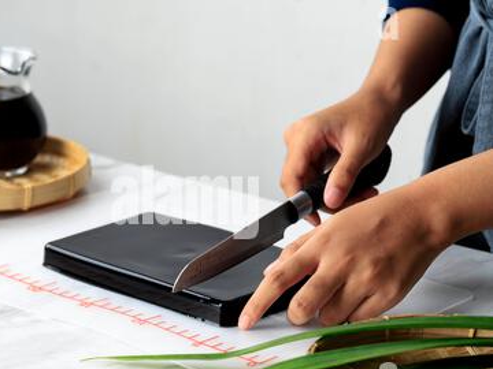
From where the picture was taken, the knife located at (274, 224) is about 149.1cm away.
